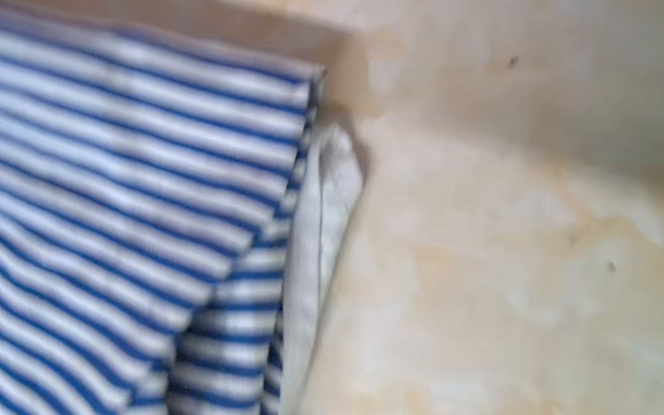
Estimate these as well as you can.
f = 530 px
<question>Compare the depth of the point at (284, 175) and the point at (300, 402); which is closer to the camera?</question>
<answer>The point at (284, 175) is in front.</answer>
<question>What's the camera's distance to the point at (225, 405)? Measure in centimetres.</question>
<answer>Somewhere near 16.4 cm.</answer>
<question>What is the depth value of the point at (121, 300)? Measure in centimetres.</question>
<answer>I'd estimate 16.5 cm.</answer>
<question>What's the spatial distance between the point at (52, 270) and the point at (74, 334)? Measure in centimetres.</question>
<answer>Best guess: 2.4 cm.</answer>
<question>does the point at (332, 74) exceed 37 cm in distance from the camera
True or false?</question>
<answer>false</answer>
